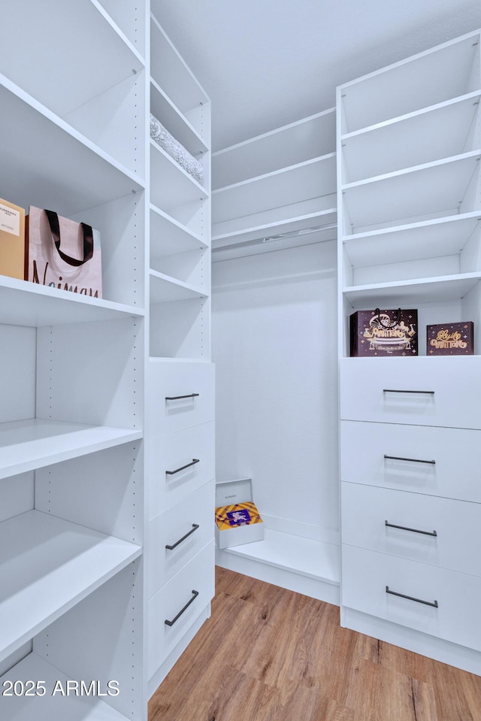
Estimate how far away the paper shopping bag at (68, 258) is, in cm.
87.8
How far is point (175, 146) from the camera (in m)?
1.340
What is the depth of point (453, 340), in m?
1.370
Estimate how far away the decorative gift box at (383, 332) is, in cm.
150.8
